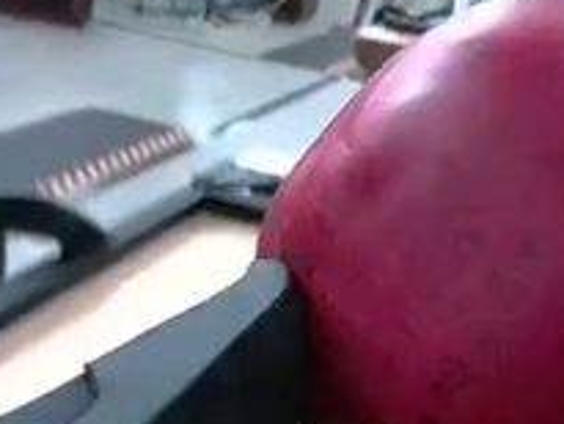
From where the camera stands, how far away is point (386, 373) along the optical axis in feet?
0.293

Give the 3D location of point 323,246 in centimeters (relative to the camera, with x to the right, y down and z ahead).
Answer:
(0.5, 0.4, 9.7)

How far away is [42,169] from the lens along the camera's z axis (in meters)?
3.147

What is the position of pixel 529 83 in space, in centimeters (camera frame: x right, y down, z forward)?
(2.5, -1.3, 8.7)

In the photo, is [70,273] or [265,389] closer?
[265,389]

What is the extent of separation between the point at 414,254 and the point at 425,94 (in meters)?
0.017

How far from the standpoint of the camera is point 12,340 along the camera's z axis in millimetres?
577

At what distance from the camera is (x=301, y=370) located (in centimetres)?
10.0

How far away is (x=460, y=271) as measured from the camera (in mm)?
86

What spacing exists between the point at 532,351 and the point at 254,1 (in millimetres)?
5683

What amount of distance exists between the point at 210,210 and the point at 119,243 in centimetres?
12.2

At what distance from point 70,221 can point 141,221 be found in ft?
0.238

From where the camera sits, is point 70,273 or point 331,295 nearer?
point 331,295

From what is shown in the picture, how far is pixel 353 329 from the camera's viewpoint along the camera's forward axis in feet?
0.303

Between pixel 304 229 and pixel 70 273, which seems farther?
pixel 70 273

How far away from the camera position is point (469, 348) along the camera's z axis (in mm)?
85

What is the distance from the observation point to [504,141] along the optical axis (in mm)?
86

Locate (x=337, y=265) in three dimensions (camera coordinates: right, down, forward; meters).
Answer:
(0.006, 0.006, 0.095)

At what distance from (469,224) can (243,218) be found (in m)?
0.691

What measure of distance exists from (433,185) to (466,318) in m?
0.014

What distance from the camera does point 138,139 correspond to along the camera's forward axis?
3524mm
